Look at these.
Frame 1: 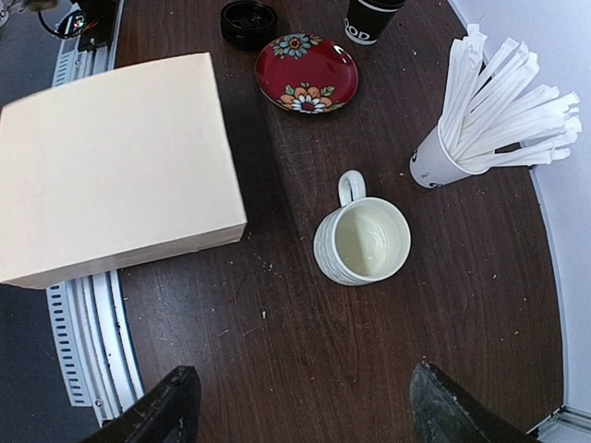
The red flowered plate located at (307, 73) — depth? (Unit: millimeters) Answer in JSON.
{"estimate_mm": 445}

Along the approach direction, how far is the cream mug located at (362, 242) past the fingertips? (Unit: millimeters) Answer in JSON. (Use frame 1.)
{"estimate_mm": 297}

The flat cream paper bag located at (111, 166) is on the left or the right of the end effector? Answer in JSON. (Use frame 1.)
{"estimate": "left"}

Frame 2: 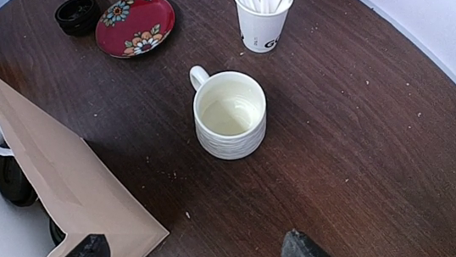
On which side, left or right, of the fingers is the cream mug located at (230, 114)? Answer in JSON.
{"estimate": "right"}

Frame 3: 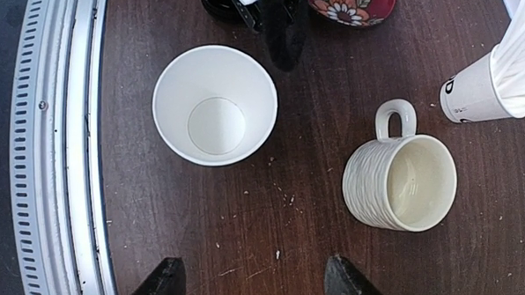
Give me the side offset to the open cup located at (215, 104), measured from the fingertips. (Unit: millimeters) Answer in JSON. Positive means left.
{"left_mm": 39}

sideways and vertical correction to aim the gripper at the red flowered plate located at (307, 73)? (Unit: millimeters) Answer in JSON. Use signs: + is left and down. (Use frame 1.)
{"left_mm": -7, "down_mm": -113}

